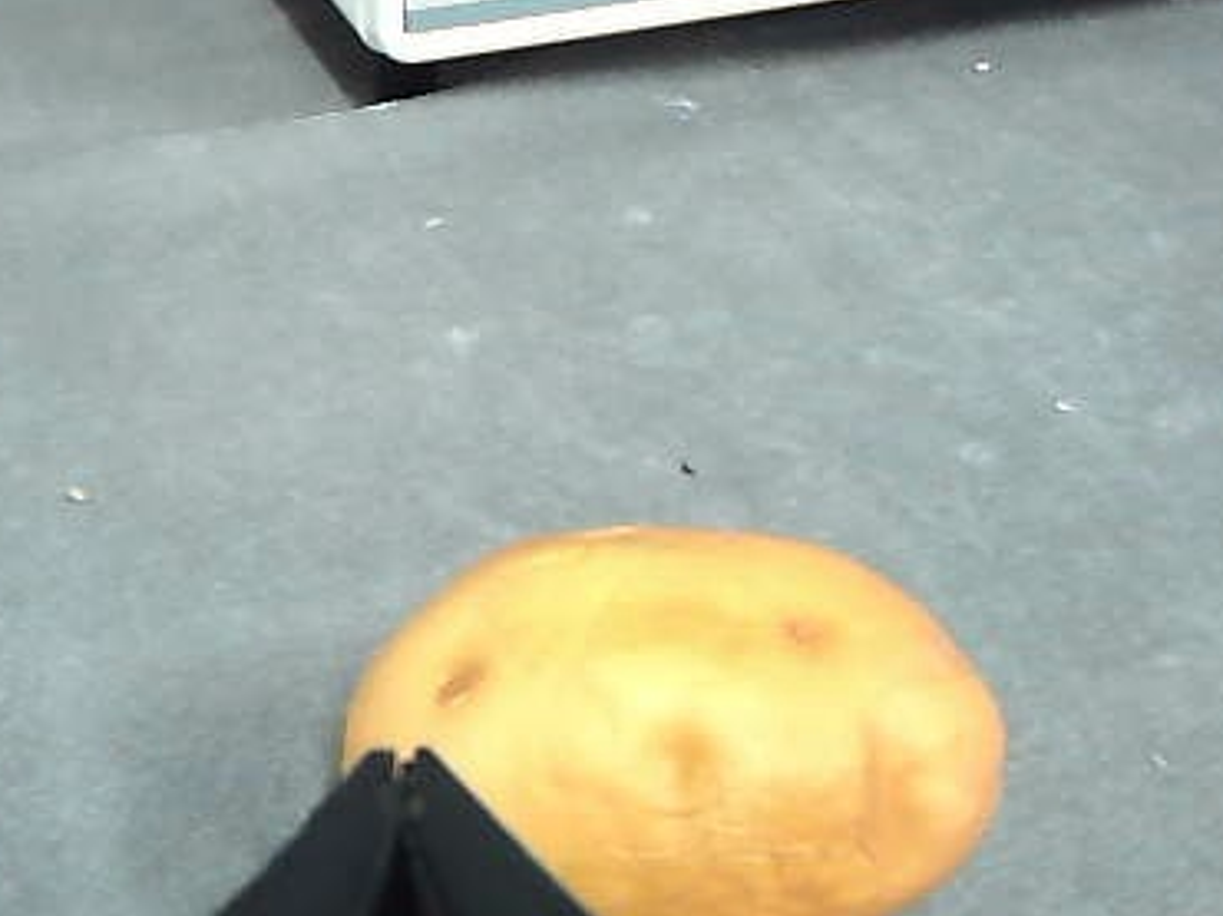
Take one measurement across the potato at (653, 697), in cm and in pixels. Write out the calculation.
Actual size ≈ 7.9 cm
Opposite edges: (456, 577), (947, 877)
Apparent size = √((947 − 456)² + (877 − 577)²) = 575 px
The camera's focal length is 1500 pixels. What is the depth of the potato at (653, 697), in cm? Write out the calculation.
Depth = focal length × actual size ÷ apparent size = 1500 × 7.9 ÷ 575 = 20.6 cm
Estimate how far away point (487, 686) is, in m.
0.20
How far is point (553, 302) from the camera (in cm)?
36.6
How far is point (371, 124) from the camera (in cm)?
43.5
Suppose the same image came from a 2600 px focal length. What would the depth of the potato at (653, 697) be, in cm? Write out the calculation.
Depth = focal length × actual size ÷ apparent size = 2600 × 7.9 ÷ 575 = 35.7 cm
